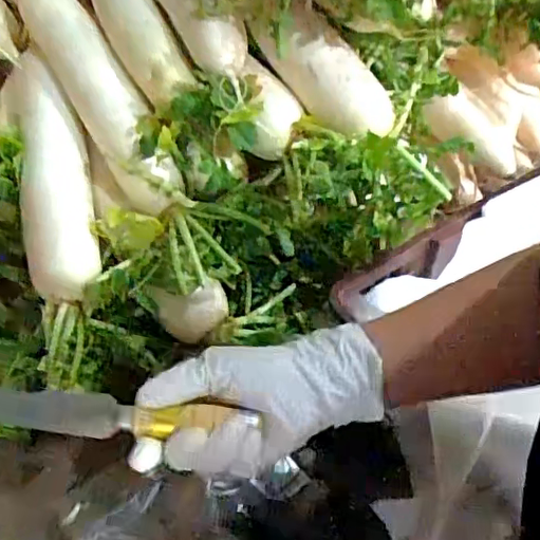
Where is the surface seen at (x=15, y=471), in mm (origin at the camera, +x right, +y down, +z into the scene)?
(-285, 226, 673)

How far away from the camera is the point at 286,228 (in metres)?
0.590

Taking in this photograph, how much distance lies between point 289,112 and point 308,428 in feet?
1.046

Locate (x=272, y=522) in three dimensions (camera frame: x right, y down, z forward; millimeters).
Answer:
(2, 205, 493)

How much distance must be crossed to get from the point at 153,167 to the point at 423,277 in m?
0.307

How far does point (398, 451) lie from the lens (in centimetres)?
50.5

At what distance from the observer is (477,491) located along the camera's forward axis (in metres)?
0.490

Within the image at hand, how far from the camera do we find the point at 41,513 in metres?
0.645

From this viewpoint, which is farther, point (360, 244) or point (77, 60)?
point (360, 244)

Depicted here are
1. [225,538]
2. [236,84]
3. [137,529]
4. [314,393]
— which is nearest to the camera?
[314,393]

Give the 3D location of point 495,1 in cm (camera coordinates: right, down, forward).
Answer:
(25.2, -30.1, 70.2)

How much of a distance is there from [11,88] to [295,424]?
454mm

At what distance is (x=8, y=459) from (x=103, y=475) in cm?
11.3

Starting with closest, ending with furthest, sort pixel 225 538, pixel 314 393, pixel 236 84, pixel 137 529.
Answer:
pixel 314 393 → pixel 225 538 → pixel 236 84 → pixel 137 529

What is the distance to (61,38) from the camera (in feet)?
1.891

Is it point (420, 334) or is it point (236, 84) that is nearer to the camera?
point (420, 334)

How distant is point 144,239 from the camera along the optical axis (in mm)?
582

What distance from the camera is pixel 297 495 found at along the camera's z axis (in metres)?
0.501

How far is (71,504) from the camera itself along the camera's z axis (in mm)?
646

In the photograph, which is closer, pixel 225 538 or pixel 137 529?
pixel 225 538

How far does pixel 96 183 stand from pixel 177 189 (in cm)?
10.5

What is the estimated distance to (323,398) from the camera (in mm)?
416

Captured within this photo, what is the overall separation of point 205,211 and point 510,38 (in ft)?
1.403
